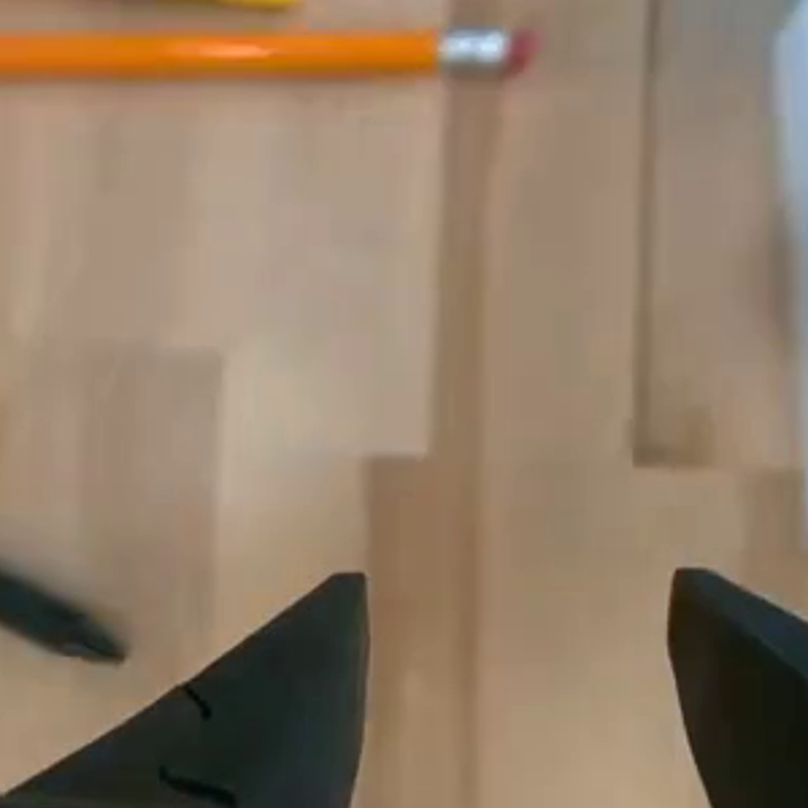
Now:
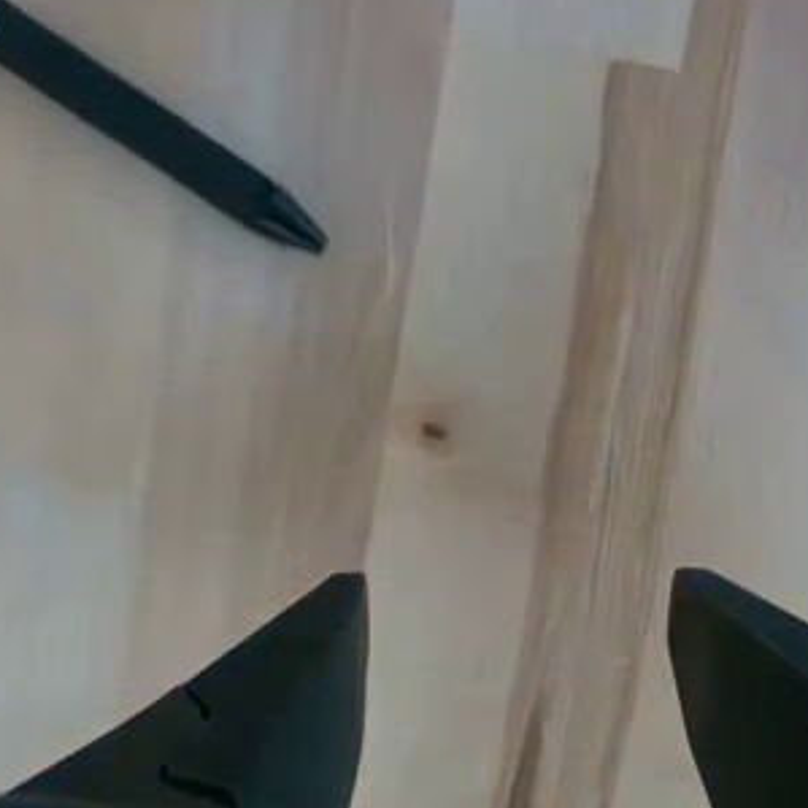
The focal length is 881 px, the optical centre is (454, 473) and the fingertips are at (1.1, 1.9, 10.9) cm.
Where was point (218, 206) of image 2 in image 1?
[27, 636]
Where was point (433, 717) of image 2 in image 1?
out of view
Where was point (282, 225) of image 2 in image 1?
[85, 646]
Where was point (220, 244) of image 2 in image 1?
[32, 667]
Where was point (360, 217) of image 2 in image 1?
[154, 628]
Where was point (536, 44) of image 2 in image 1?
[295, 456]
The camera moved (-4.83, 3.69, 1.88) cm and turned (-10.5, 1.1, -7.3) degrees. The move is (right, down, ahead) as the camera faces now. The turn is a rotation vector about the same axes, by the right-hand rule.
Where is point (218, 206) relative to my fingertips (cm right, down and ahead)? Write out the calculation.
Match in image 1: (27, 636)
Lens distortion: small
Corrected for the turn = (27, 636) rotated by (10.5, -1.1, 7.3) degrees = (4, 418)
Disparity in x = 4 - 218 = -214 px
Pixels from centre = 4 - 454 = -450 px
Depth = (focal length * move right - pixels from centre * move ahead) / disparity = (881 * (-4.83) - (-450) * 1.88) / (-214) = (-4255.23 - (-846)) / (-214) = -3409.23 / (-214) = 15.9 cm
Right of the camera = (x - centre x) * depth / focal length = (218 - 454) * 15.9 / 881 = -4.3 cm
Down from the camera = (y - centre y) * depth / focal length = (206 - 473) * 15.9 / 881 = -4.8 cm
From the fingertips = (right, down, depth) - fingertips = (-4.3, -4.8, 15.9) - (1.1, 1.9, 10.9) = (-5.4, -6.7, 5.0) cm
Is that point where the fingertips would close? no
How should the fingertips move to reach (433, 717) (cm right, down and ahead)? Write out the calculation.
Match in image 1: out of view, so can't triangulate
Depth by eye: about 18.1 cm
Right of the camera = (x - centre x) * depth / focal length = (433 - 454) * 18.1 / 881 = -0.4 cm
Down from the camera = (y - centre y) * depth / focal length = (717 - 473) * 18.1 / 881 = 5.0 cm
From the fingertips = (right, down, depth) - fingertips = (-0.4, 5.0, 18.1) - (1.1, 1.9, 10.9) = (-1.5, 3.1, 7.2) cm
Is that point where the fingertips would close? no
